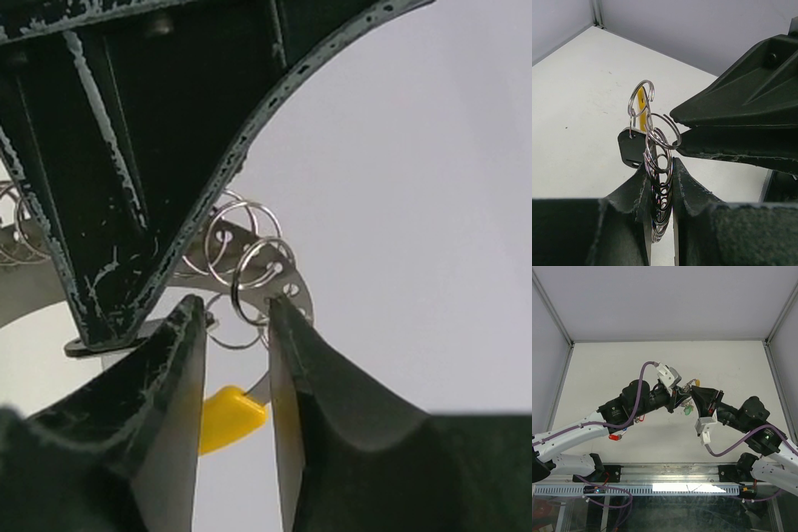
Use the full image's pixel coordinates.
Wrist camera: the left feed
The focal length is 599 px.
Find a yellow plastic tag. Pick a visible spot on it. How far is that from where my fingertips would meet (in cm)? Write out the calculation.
Where the fingertips would meet: pixel (236, 306), depth ~ 14.9 cm
Yellow plastic tag: pixel (224, 420), depth ~ 18.0 cm
Ahead = object depth - fingertip depth = 18.0 - 14.9 = 3.1 cm
Right of the fingertips ~ -0.4 cm
Down from the fingertips ~ 3.8 cm
Straight-line distance = sqrt(ahead**2 + right**2 + down**2) = sqrt(3.1**2 + (-0.4)**2 + 3.8**2) = 4.9 cm
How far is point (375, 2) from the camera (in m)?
0.11
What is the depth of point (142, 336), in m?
0.15
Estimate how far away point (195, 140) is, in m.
0.13
